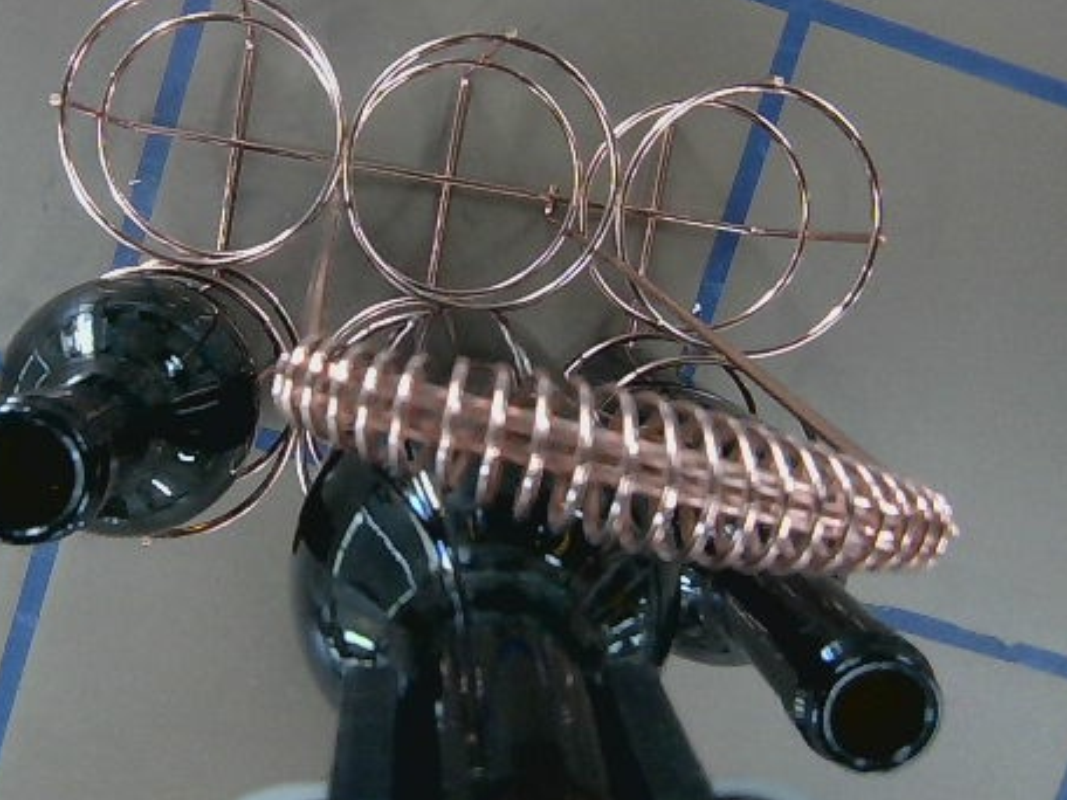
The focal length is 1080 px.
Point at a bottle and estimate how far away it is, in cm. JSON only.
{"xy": [115, 429], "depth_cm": 21.5}
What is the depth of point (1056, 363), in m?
0.47
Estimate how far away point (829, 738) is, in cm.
21.5
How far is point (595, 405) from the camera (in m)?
0.14
